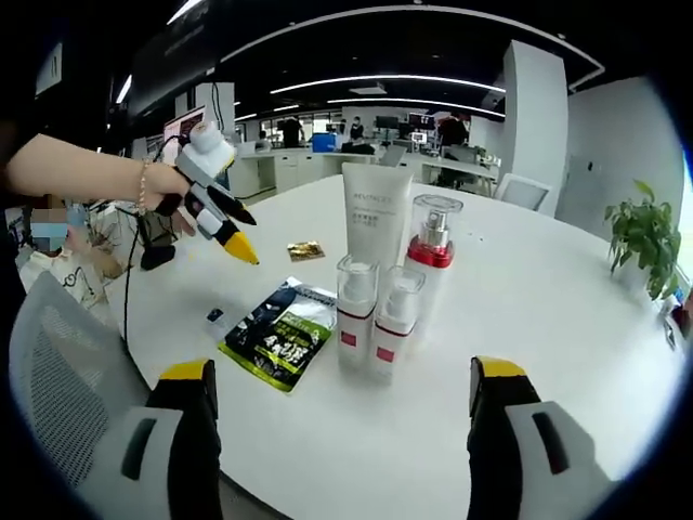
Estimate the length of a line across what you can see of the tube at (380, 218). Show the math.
Real size ≈ 4.9 cm
Opposite edges: (347, 215), (403, 221)
Size in pixels = √((403 - 347)² + (221 - 215)²) = 56 px
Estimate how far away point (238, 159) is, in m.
3.194
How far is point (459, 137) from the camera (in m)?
3.322
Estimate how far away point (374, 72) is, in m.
3.582
